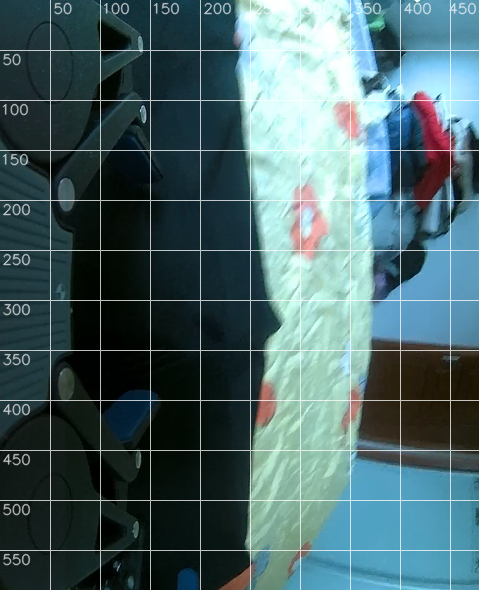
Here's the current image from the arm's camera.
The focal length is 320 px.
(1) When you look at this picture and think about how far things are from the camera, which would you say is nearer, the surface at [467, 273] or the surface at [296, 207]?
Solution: The surface at [296, 207].
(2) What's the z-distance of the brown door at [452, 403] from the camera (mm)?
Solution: Approx. 2001 mm.
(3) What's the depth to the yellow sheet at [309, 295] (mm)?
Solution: Approx. 368 mm.
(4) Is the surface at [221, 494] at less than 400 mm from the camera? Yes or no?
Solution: Yes.
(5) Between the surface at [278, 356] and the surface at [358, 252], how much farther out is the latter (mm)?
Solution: Approx. 249 mm.
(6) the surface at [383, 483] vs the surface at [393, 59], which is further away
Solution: The surface at [393, 59].
